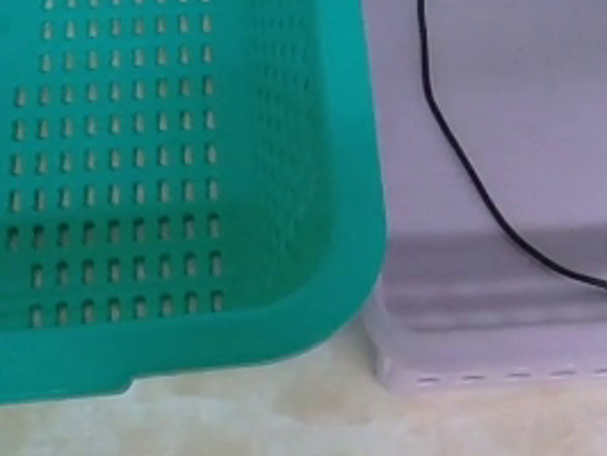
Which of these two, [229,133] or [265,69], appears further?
[229,133]

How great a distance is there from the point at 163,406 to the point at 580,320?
150mm

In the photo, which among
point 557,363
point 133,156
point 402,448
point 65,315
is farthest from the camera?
point 133,156

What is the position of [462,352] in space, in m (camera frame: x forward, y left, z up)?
(0.230, -0.041, -0.032)

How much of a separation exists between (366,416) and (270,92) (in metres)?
0.116

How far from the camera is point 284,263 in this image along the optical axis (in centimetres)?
27.0

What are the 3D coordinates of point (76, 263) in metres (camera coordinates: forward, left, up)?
(0.327, 0.080, -0.013)

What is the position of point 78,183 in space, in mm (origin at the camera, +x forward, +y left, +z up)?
(341, 83, 16)

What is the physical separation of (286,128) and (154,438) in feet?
0.369

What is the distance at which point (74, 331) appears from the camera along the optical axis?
21.0 centimetres

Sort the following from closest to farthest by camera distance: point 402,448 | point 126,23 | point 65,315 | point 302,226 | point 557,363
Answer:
point 557,363
point 302,226
point 402,448
point 65,315
point 126,23

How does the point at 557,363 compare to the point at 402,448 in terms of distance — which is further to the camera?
the point at 402,448

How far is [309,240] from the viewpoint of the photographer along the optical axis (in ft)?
0.800

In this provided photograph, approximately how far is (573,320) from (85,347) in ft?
0.596

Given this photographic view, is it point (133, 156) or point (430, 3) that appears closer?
point (133, 156)

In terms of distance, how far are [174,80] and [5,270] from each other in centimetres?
9.7

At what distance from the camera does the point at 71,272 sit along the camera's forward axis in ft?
1.069

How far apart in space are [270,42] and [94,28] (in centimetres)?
9.5

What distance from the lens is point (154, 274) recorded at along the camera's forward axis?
12.79 inches

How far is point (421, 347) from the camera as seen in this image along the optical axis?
0.230 meters

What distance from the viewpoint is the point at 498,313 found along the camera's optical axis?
318 mm

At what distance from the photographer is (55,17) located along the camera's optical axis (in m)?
0.374

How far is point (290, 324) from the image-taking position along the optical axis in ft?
0.688
